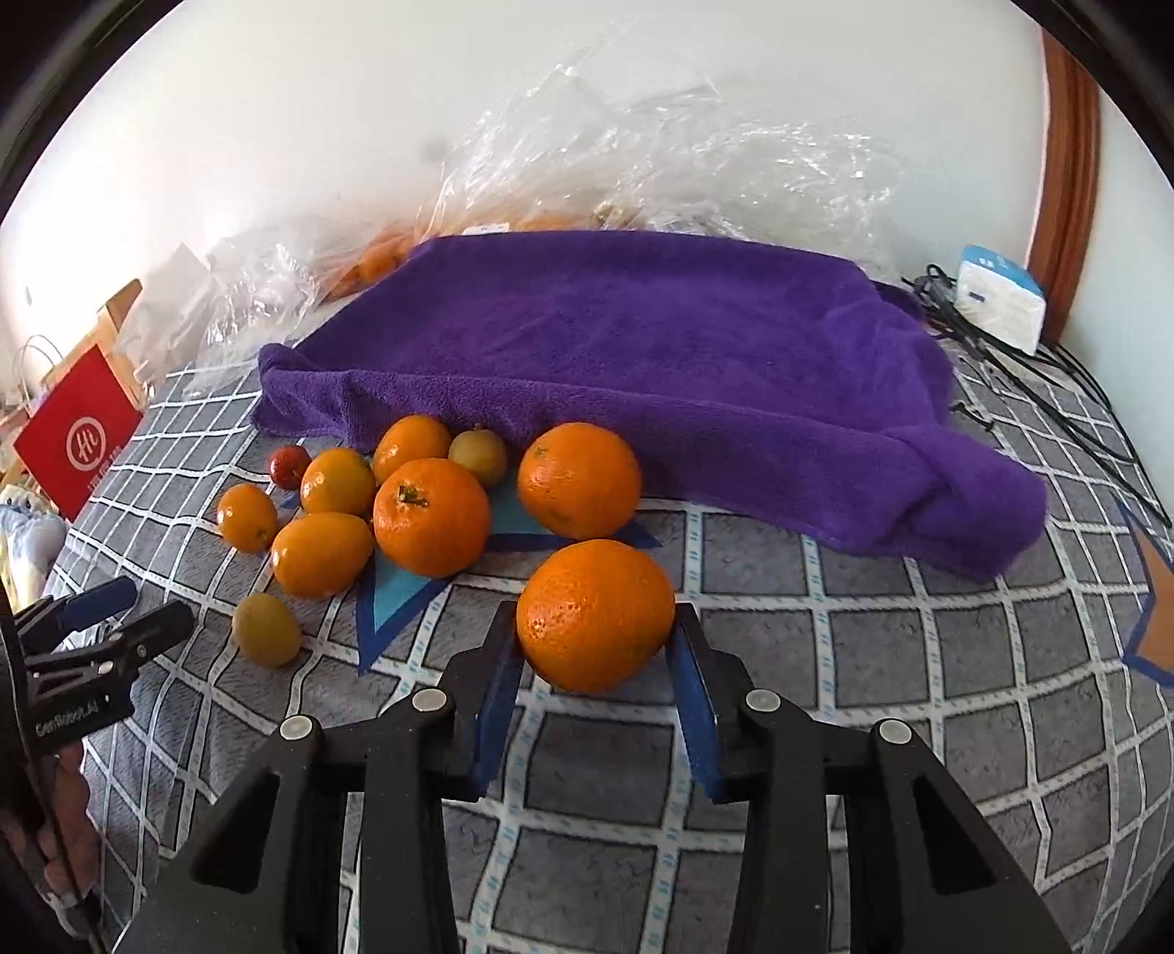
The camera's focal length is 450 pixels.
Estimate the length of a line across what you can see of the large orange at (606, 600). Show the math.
Actual span: about 3.8 cm
Edges: (535, 669), (651, 558)
Span in pixels = sqrt((651 - 535)^2 + (669 - 558)^2) = 161 px
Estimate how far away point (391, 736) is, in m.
0.06
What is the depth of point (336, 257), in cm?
32.0
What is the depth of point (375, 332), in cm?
26.2
